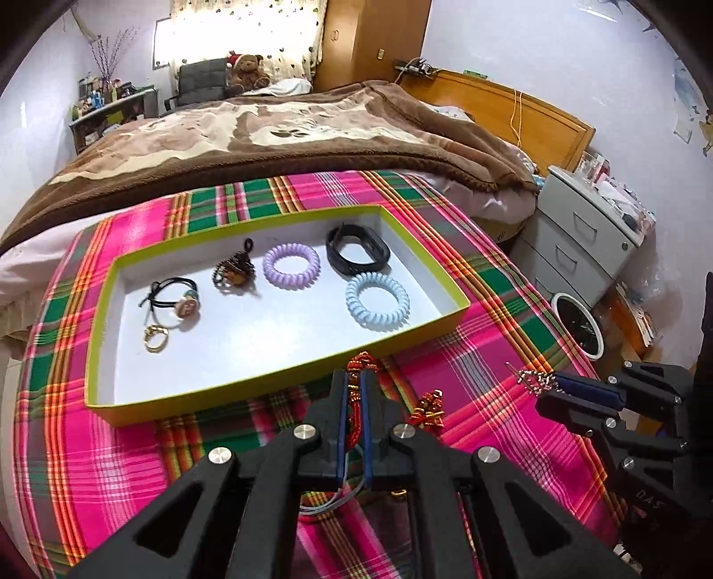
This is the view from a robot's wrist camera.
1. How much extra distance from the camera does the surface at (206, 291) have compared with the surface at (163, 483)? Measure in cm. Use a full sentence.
The distance from the camera to the surface at (206, 291) minus the distance to the surface at (163, 483) comes out to 9.9 centimetres.
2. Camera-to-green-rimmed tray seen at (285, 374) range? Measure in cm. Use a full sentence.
The camera is separated from the green-rimmed tray seen at (285, 374) by 14.8 centimetres.
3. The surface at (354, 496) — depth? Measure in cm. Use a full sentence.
Looking through the camera, the surface at (354, 496) is about 13.0 centimetres away.
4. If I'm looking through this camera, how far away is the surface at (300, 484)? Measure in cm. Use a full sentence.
From the look of it, the surface at (300, 484) is 6.5 centimetres from the camera.
